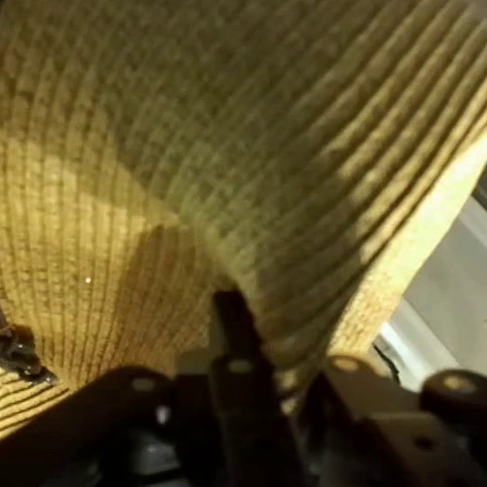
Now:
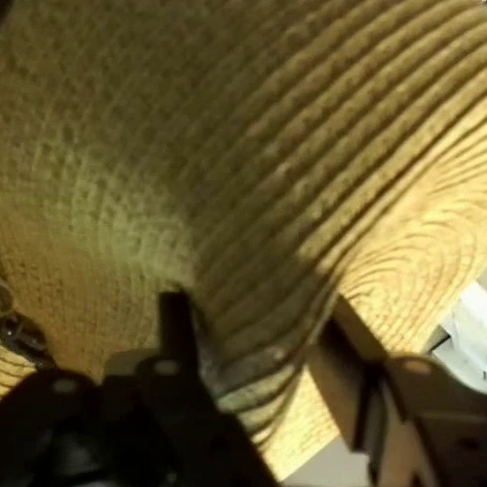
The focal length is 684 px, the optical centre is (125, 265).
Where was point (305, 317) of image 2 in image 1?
moved
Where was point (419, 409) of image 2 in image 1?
on the gripper
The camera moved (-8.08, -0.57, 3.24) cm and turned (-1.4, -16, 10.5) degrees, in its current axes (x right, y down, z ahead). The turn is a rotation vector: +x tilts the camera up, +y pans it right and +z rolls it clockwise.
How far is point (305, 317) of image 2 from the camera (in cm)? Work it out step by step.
Match in image 1: it moved, so can't triangulate
Depth by eye ≈ 13.4 cm
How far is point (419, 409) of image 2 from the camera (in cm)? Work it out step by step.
Match in image 1: it moves with the camera, so can't triangulate
Depth by eye ≈ 10.8 cm
